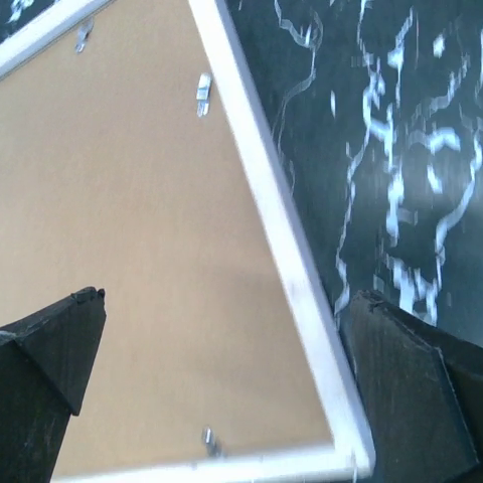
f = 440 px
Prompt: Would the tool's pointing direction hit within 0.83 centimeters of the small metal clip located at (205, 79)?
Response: no

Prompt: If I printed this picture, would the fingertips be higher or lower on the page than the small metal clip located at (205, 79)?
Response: lower

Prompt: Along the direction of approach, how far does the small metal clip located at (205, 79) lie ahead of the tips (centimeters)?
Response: 16.7

